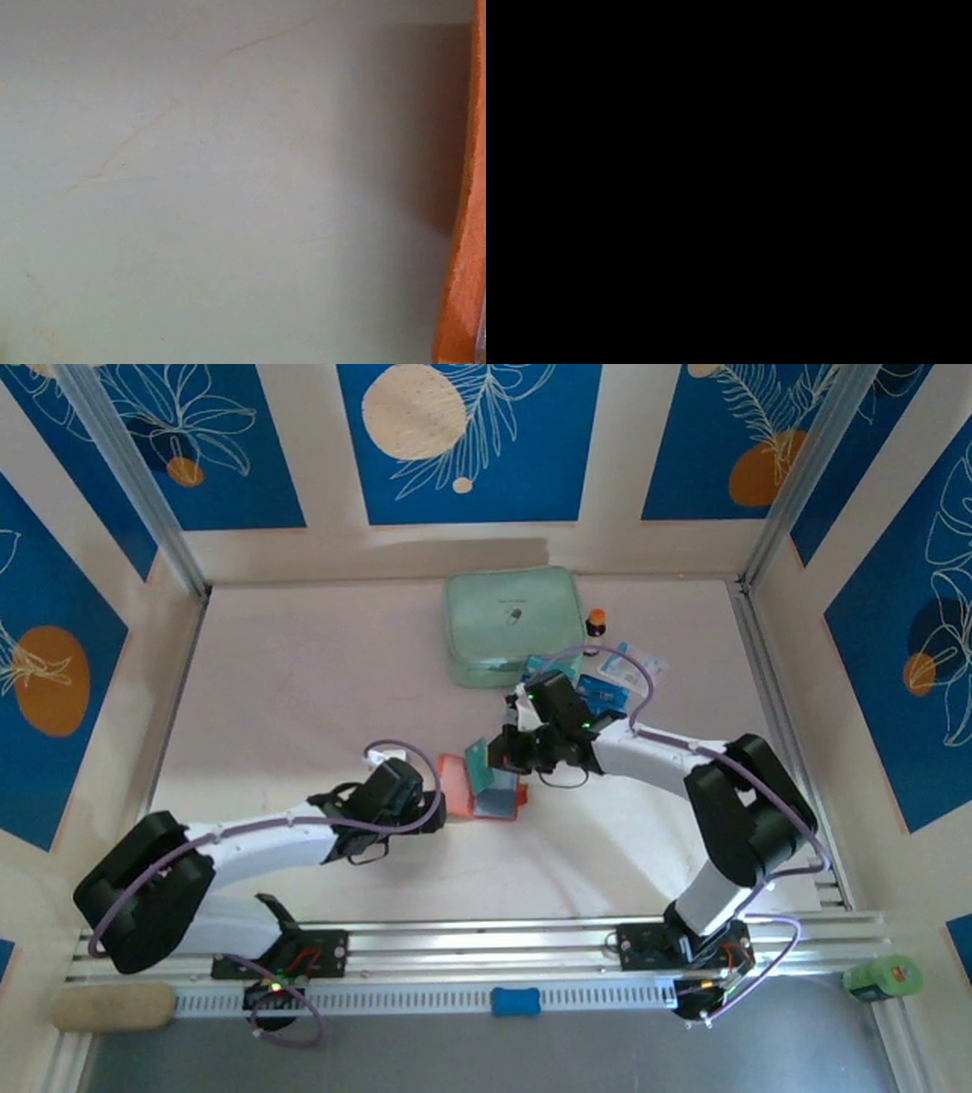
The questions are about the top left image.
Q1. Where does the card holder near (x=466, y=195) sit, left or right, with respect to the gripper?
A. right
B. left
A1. A

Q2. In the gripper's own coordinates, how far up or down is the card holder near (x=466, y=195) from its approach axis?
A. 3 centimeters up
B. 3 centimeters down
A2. A

